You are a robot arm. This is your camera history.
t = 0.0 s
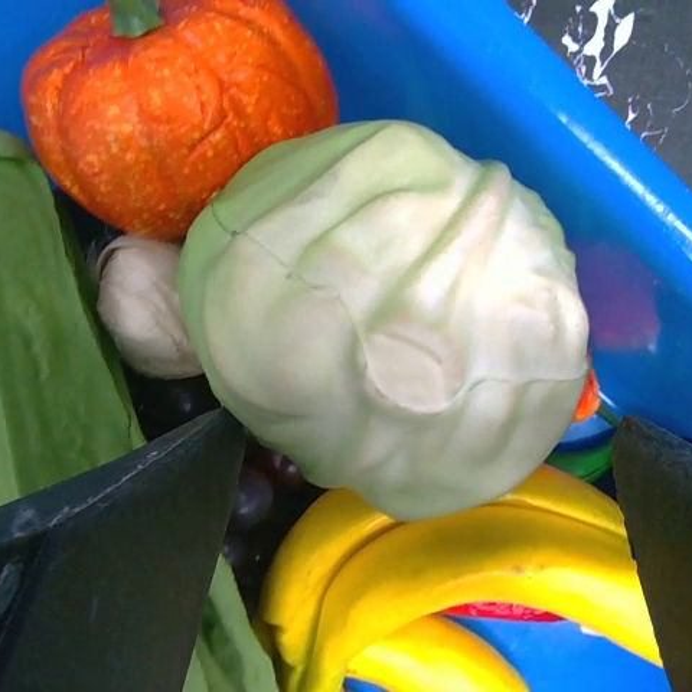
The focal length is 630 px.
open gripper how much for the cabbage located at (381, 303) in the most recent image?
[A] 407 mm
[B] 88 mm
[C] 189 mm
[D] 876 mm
B
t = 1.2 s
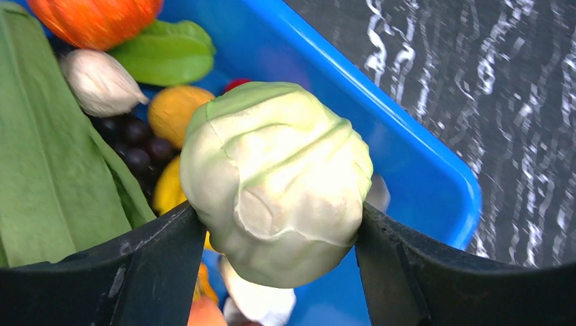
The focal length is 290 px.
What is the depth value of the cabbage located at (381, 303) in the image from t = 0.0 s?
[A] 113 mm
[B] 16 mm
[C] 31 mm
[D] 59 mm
A
